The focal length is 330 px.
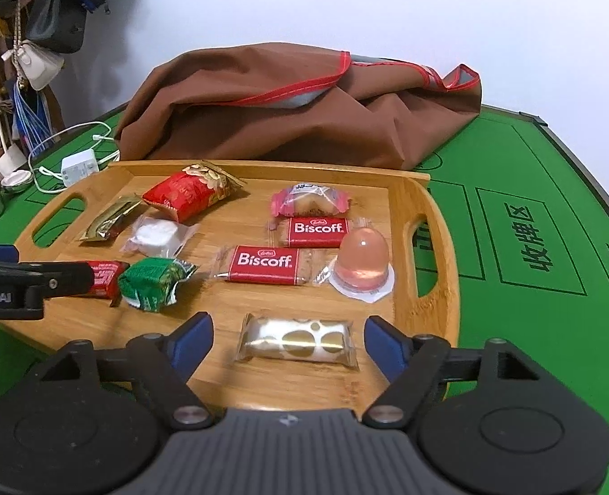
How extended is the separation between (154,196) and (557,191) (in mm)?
481

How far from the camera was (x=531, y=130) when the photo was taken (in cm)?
53.9

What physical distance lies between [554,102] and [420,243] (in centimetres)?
65.4

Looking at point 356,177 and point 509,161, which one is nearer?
point 356,177

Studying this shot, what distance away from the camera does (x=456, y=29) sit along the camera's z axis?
55.2cm

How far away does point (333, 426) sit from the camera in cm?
5.5

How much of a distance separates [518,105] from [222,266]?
2.445 ft

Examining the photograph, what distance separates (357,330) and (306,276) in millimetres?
54

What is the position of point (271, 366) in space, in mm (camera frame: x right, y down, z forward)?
(-18, 67, 180)

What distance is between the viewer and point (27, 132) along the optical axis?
59.8cm

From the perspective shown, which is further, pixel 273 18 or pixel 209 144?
pixel 273 18

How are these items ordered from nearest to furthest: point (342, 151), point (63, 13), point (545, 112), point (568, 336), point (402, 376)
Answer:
1. point (402, 376)
2. point (568, 336)
3. point (342, 151)
4. point (63, 13)
5. point (545, 112)

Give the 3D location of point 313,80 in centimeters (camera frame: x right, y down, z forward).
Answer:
(1.0, -16.4, 30.1)

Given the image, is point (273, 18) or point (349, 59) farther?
point (273, 18)

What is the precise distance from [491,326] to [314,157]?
0.751ft

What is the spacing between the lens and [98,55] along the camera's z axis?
0.781 m

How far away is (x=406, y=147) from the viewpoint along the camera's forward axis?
348 millimetres

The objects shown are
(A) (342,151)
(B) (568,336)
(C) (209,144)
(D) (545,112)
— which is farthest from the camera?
(D) (545,112)

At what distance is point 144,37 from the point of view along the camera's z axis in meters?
0.725

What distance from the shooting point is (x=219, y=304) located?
0.215m

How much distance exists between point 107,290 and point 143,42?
0.862 m

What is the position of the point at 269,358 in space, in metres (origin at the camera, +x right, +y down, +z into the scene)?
(-0.020, 0.064, 0.184)

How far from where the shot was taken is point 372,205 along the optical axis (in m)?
0.303
